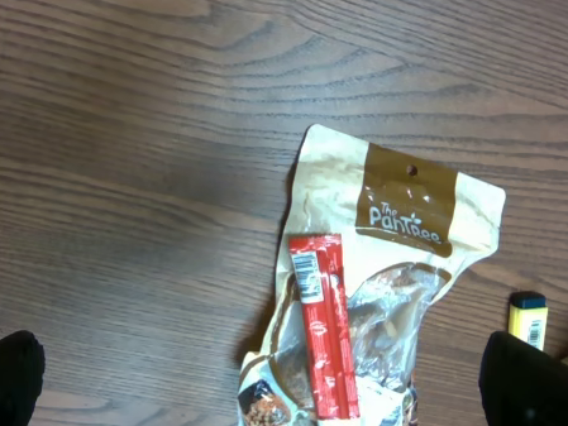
What's the depth to the spot at [567, 30], in millimetres? Return JSON.
Answer: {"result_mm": 289}
In terms of depth, which comes first from the camera: the spot at [442, 170] or the spot at [18, 76]? Return JSON.
Answer: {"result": "spot at [18, 76]"}
From where this photo was taken, how far away is the red stick @ [324, 322], in millimetres? Return JSON.
Answer: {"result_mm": 268}
By how much does the camera's distance to the brown pouch @ [405, 215] exceed its distance to the spot at [92, 34], in millimetres? Return JSON.
Answer: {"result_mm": 41}
depth of the spot at [130, 108]
Use millimetres. Return JSON.
Answer: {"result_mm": 249}
